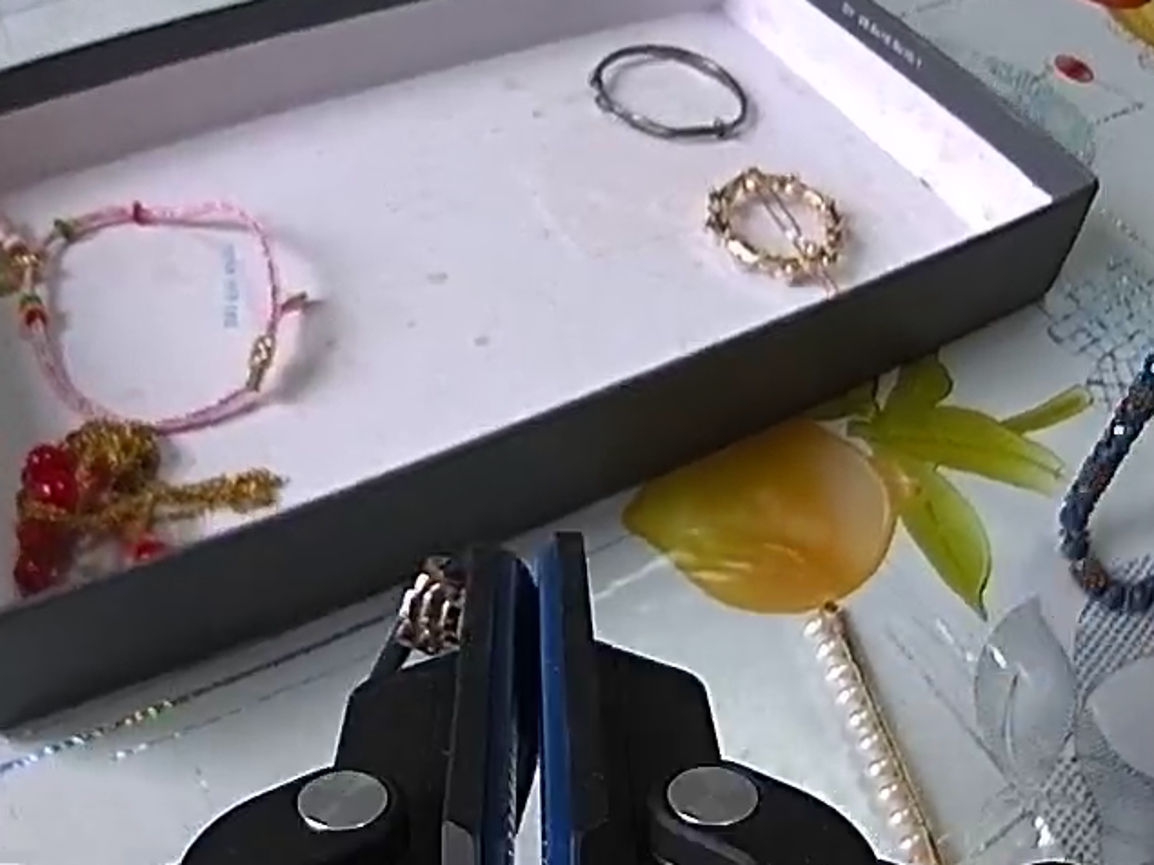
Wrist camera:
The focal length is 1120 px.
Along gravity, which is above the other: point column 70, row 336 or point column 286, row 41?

Of point column 70, row 336 and point column 286, row 41, point column 286, row 41 is higher.

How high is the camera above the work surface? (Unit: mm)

The lens's height over the work surface is 199 mm.

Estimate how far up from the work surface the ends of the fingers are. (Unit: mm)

The fingertips are 82 mm off the work surface.

